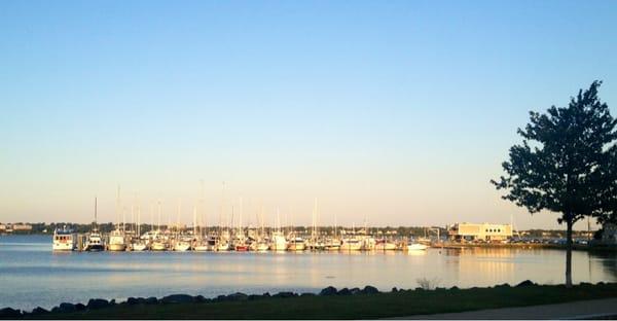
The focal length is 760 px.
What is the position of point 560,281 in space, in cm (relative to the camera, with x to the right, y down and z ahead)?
(2162, 1035, 6519)

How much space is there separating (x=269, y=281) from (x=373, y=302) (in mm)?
43857

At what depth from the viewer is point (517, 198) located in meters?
33.0

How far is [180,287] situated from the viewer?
199 ft

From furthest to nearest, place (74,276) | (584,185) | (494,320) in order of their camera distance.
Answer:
(74,276)
(584,185)
(494,320)

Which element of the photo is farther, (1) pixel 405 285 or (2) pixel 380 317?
(1) pixel 405 285

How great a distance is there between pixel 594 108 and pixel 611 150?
190 cm

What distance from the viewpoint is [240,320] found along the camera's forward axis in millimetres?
20906

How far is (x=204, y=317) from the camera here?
70.8 ft

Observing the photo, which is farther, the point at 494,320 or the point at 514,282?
the point at 514,282

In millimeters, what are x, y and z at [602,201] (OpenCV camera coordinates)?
(12318, 1704, 31938)

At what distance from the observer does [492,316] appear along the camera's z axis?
2198cm

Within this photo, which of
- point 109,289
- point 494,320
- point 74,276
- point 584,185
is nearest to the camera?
point 494,320

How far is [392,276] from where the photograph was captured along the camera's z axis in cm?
7700

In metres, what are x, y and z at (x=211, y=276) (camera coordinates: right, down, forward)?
(-9.88, 11.76, 77.38)

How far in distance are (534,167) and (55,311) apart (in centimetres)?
1996

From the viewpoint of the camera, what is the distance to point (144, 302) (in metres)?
29.2

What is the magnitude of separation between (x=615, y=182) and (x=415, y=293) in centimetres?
1010

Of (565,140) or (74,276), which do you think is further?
(74,276)

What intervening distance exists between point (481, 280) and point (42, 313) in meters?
50.1

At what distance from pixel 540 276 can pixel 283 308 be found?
57954 mm

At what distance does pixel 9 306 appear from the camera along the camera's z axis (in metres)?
45.2

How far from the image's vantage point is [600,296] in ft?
95.6
